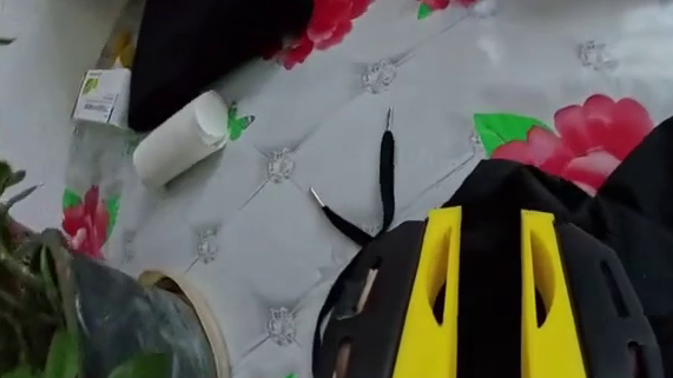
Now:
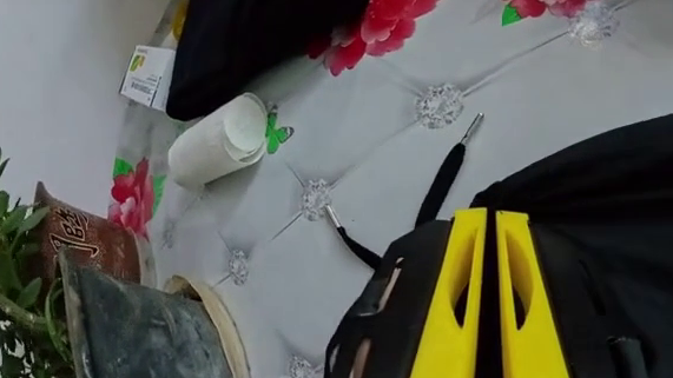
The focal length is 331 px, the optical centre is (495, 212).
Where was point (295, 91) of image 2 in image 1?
[251, 87]
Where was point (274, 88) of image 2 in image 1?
[232, 88]
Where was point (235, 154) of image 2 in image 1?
[206, 139]
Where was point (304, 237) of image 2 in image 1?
[272, 199]
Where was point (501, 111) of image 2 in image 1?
[424, 74]
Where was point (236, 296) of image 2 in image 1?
[207, 274]
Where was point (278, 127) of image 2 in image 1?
[239, 117]
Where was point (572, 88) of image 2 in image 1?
[472, 53]
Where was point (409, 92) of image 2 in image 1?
[353, 71]
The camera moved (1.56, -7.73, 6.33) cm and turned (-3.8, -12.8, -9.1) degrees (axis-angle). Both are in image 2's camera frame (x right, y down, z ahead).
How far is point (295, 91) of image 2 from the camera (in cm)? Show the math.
Same point in image 1: (251, 87)
Lens distortion: too large to triangulate
Depth ≈ 25.6 cm
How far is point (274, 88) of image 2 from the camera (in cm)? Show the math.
Same point in image 1: (232, 88)
Lens distortion: too large to triangulate
Depth ≈ 26.6 cm
